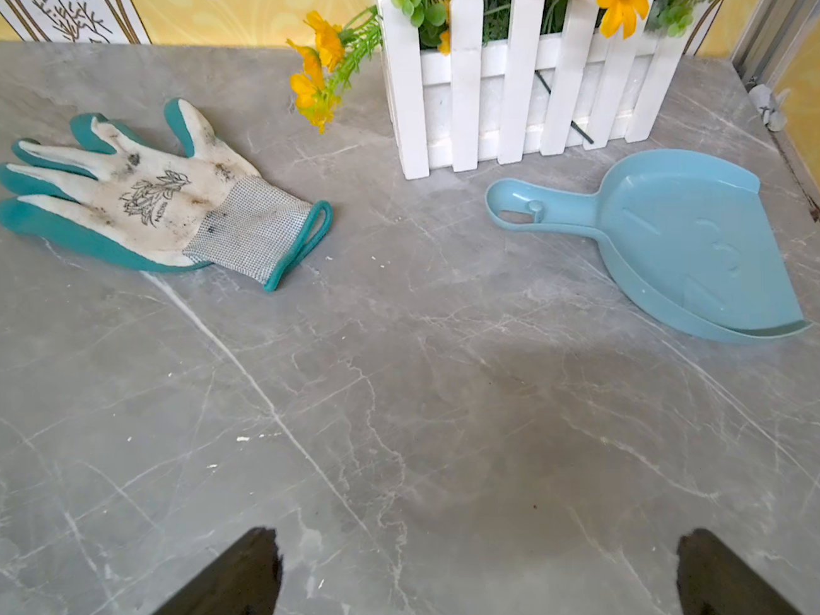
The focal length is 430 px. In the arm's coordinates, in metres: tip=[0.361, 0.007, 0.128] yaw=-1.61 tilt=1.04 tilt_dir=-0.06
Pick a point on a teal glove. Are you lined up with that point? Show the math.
Teal glove: pixel (149, 203)
Where the gripper would land, going straight down: (462, 579)
Error right in the picture ≈ -0.212 m
Error up in the picture ≈ 0.197 m
Picture right, in the arm's axes = (cos(yaw), sin(yaw)) = (cos(-1.61), sin(-1.61)) = (-0.039, -0.999)
Picture up, in the arm's axes = (-sin(yaw), cos(yaw)) = (0.999, -0.039)
Move = error right × picture right + error up × picture up = -0.212 × (-0.039, -0.999) + 0.197 × (0.999, -0.039) = (0.205, 0.204) m
New position = tip + move = (0.361, 0.007) + (0.205, 0.204) = (0.566, 0.211) m
Length of the move = √(0.205² + 0.204²) = 0.289 m
Lined up (within 0.02 m)? 0.289 ≥ 0.02, so no
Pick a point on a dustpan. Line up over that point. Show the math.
Dustpan: pixel (685, 236)
Where the gripper would land, going straight down: (462, 579)
Error right in the picture ≈ 0.152 m
Error up in the picture ≈ 0.193 m
Picture right, in the arm's axes = (cos(yaw), sin(yaw)) = (cos(-1.61), sin(-1.61)) = (-0.039, -0.999)
Picture up, in the arm's axes = (-sin(yaw), cos(yaw)) = (0.999, -0.039)
Move = error right × picture right + error up × picture up = 0.152 × (-0.039, -0.999) + 0.193 × (0.999, -0.039) = (0.187, -0.159) m
New position = tip + move = (0.361, 0.007) + (0.187, -0.159) = (0.548, -0.152) m
Length of the move = √(0.187² + (-0.159)²) = 0.245 m
Lined up before the move (within 0.02 m)? 0.245 ≥ 0.02, so no
